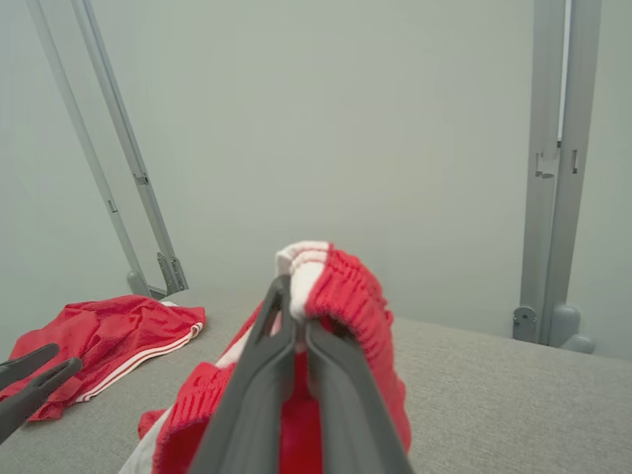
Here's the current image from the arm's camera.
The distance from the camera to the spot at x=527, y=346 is 44.0 cm.
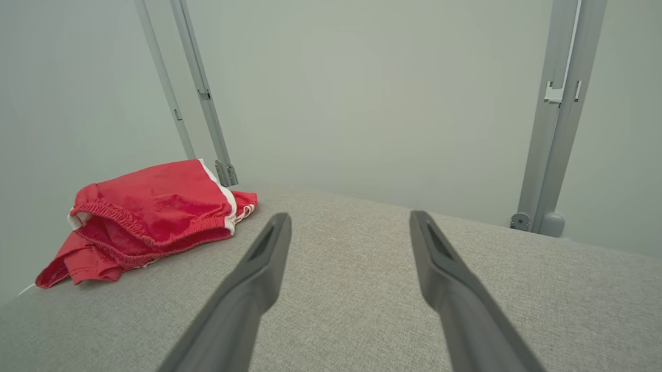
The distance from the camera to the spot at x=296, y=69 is 81.8 cm.
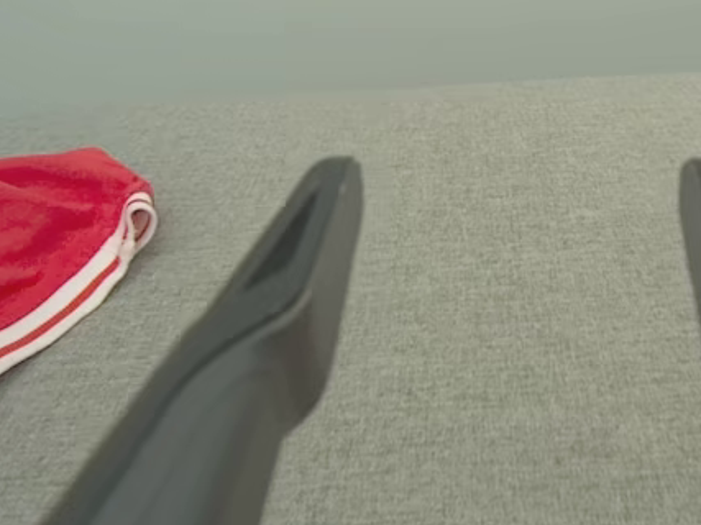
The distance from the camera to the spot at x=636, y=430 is 20.5 cm.
